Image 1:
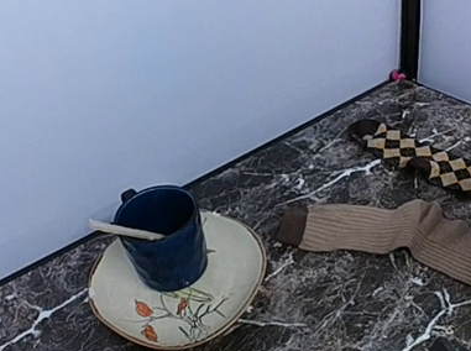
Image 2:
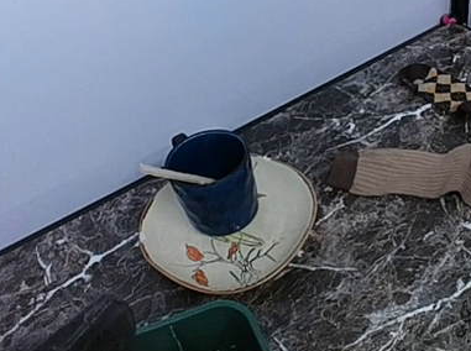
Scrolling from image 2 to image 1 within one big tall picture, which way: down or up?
up
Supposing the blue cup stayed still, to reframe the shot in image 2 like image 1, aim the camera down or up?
up
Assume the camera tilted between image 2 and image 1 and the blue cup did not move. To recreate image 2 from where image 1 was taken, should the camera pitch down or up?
down
